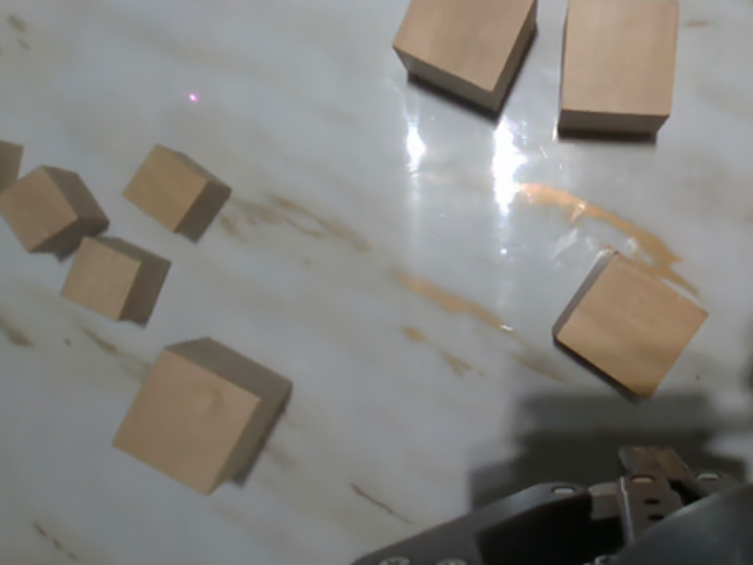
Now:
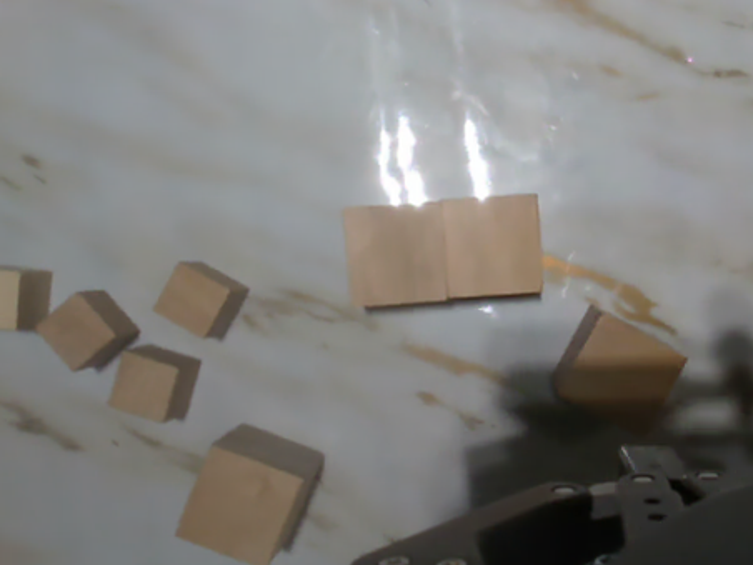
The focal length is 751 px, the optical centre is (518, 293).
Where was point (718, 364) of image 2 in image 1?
[743, 331]
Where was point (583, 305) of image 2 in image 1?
[597, 251]
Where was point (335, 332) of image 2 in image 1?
[320, 248]
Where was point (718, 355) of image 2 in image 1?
[743, 323]
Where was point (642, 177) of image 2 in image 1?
[679, 114]
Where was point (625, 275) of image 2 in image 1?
[648, 222]
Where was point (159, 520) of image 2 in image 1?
[104, 433]
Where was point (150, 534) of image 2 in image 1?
[94, 446]
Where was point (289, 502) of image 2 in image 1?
[242, 422]
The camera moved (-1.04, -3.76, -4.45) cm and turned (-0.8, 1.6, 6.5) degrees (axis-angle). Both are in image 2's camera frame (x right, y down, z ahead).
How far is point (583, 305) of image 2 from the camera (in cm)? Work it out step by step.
In image 1: (597, 251)
Lens distortion: small
Without the rotation = (597, 251) rotated by (0.8, -1.6, -6.5) degrees = (570, 233)
Parallax in y = 233 - 305 = -72 px
Pixels from centre = 233 - 293 = -60 px
Depth = (focal length * move down - pixels from centre * move ahead) / parallax = (751 * (-3.76) - (-60) * (-4.45)) / (-72) = (-2823.76 - 267) / (-72) = -3090.76 / (-72) = 42.9 cm
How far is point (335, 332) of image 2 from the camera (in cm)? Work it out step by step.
In image 1: (320, 248)
Lens distortion: small
Without the rotation = (320, 248) rotated by (0.8, -1.6, -6.5) degrees = (293, 261)
Parallax in y = 261 - 332 = -71 px
Pixels from centre = 261 - 293 = -32 px
Depth = (focal length * move down - pixels from centre * move ahead) / parallax = (751 * (-3.76) - (-32) * (-4.45)) / (-71) = (-2823.76 - 142.4) / (-71) = -2966.16 / (-71) = 41.8 cm
